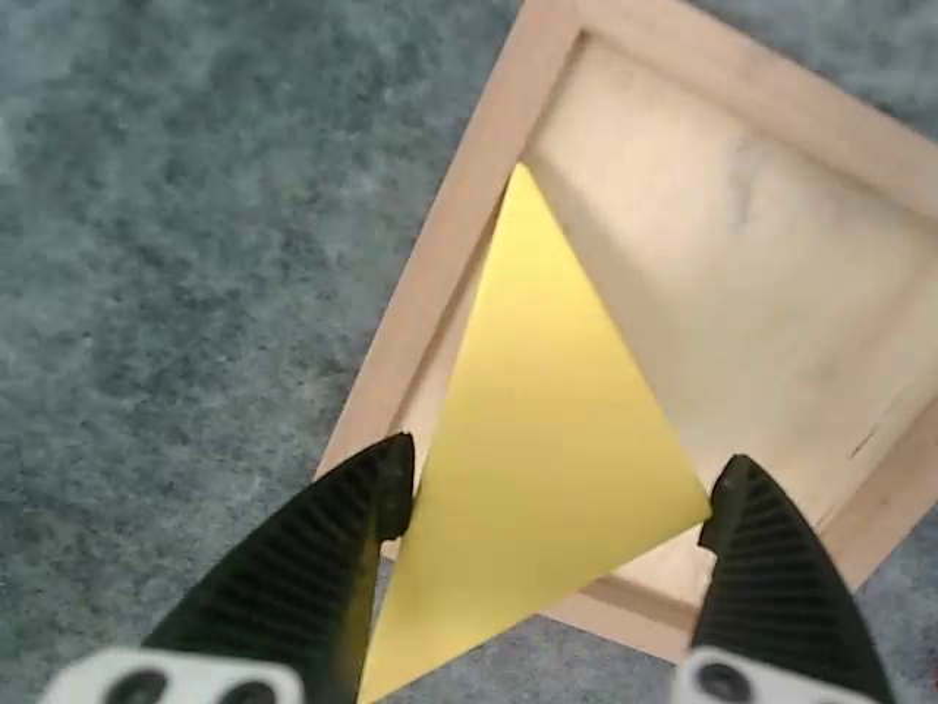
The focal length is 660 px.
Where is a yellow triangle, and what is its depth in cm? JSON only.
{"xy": [544, 383], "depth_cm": 11.0}
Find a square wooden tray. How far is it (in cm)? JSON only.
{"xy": [440, 248], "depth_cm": 12.2}
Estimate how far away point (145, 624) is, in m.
0.168
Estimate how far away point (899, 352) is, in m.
0.136
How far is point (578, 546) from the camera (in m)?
0.112
